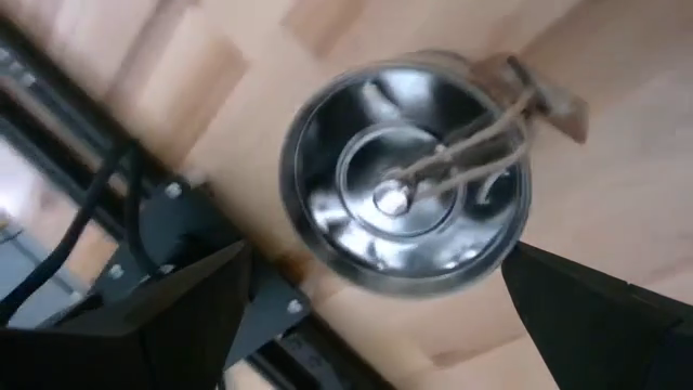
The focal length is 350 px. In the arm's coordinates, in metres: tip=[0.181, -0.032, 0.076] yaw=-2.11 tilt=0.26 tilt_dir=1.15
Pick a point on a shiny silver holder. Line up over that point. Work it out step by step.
Shiny silver holder: at (406, 173)
Spot straight below the gripper: (385, 247)
Error right in the image ≈ 0.005 m
Error up in the image ≈ 0.026 m
Image right, in the arm's axes = (cos(yaw), sin(yaw)) = (cos(-2.11), sin(-2.11)) = (-0.513, -0.858)
Image up, in the arm's axes = (-sin(yaw), cos(yaw)) = (0.858, -0.513)
Move = error right · image right + error up · image up = 0.005 · (-0.513, -0.858) + 0.026 · (0.858, -0.513) = (0.020, -0.018) m
New position = tip + move = (0.181, -0.032) + (0.020, -0.018) = (0.201, -0.050) m
Length of the move = √(0.020² + (-0.018)²) = 0.027 m
Lined up before the move (within 0.02 m)? 0.027 ≥ 0.02, so no
